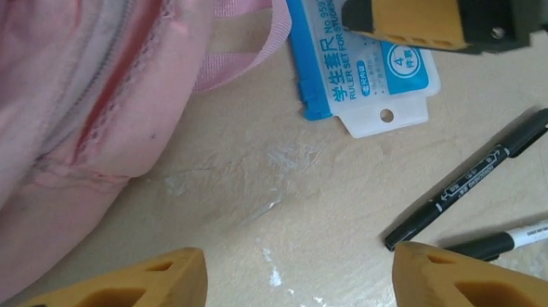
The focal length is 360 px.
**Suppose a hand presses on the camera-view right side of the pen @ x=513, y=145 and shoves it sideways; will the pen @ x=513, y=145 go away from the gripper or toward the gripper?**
toward the gripper

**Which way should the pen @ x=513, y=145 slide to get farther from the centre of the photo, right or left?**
right

